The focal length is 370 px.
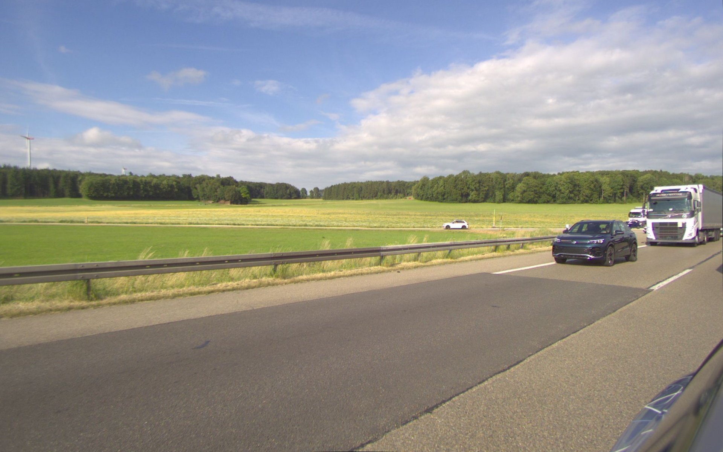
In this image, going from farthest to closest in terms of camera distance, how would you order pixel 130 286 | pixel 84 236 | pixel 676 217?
1. pixel 84 236
2. pixel 676 217
3. pixel 130 286

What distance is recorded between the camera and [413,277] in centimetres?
1019

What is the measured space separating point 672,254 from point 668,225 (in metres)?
8.18

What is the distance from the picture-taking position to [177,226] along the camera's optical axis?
73.7 metres

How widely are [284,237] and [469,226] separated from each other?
3355 cm

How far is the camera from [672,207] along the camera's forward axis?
926 inches

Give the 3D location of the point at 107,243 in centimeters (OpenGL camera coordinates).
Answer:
(-2658, -229, -3994)

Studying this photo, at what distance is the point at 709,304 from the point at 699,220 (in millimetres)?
21800

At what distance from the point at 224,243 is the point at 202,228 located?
1340 inches

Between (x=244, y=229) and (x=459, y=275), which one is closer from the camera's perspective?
(x=459, y=275)

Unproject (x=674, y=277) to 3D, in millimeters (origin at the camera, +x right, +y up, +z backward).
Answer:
(8591, -1448, -10105)

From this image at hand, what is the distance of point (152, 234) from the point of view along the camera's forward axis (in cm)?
5622

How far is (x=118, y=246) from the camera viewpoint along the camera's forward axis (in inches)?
1481

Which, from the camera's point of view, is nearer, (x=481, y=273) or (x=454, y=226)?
(x=481, y=273)

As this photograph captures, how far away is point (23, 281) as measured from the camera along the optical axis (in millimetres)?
6440

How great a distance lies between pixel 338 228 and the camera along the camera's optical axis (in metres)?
68.7

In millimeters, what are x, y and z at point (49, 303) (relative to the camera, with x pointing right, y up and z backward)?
(-5400, -1376, -6573)

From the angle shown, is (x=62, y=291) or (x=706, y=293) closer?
(x=62, y=291)

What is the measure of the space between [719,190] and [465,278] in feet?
103

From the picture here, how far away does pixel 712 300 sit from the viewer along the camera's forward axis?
7.16 meters

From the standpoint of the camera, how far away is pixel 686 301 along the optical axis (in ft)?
23.0

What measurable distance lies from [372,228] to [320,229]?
967cm

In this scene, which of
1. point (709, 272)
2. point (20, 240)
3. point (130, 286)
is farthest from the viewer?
point (20, 240)
